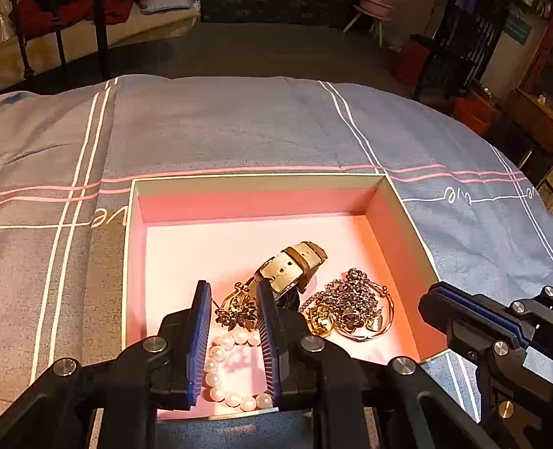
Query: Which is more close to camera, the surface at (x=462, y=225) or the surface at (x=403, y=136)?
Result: surface at (x=462, y=225)
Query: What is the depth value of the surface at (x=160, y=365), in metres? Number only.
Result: 0.07
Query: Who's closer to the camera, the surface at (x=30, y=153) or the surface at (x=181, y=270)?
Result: surface at (x=181, y=270)
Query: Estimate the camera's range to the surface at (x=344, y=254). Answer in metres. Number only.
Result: 0.24
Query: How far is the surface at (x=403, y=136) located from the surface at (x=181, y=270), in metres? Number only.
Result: 0.33
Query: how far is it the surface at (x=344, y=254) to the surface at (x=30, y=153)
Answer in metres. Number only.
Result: 0.34
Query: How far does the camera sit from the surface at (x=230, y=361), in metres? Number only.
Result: 0.17
